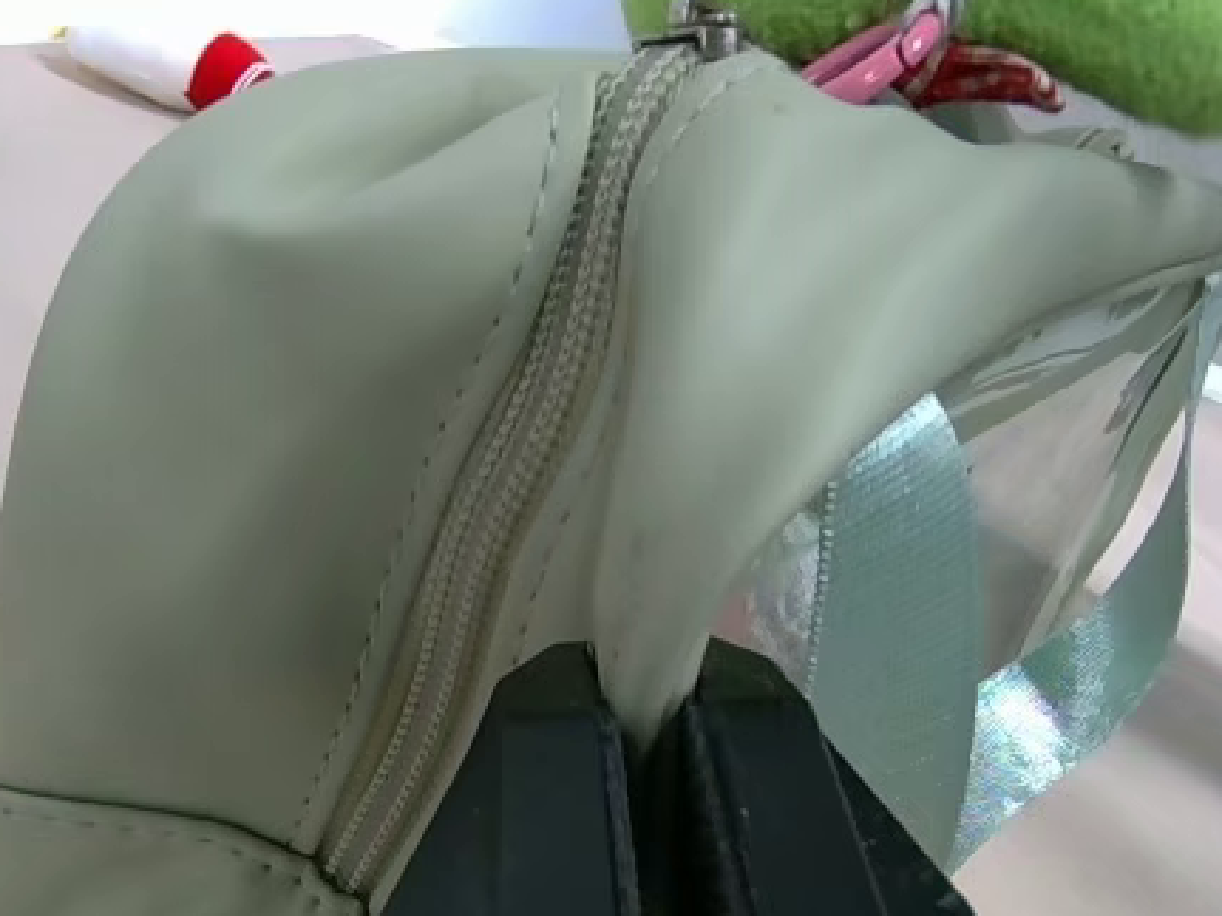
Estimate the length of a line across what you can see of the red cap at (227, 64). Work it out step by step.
True span ≈ 3.9 cm
Edges: (190, 82), (257, 50)
Span in the image = √((257 - 190)² + (82 - 50)²) = 74 px
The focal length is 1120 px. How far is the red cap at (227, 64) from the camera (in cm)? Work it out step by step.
Depth = focal length · true span / span in the image = 1120 · 3.9 / 74 = 59.0 cm
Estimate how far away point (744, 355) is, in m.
0.088
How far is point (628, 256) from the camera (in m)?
0.094
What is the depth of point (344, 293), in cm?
10.1
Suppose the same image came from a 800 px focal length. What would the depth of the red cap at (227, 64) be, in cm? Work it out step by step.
Depth = focal length · true span / span in the image = 800 · 3.9 / 74 = 42.2 cm
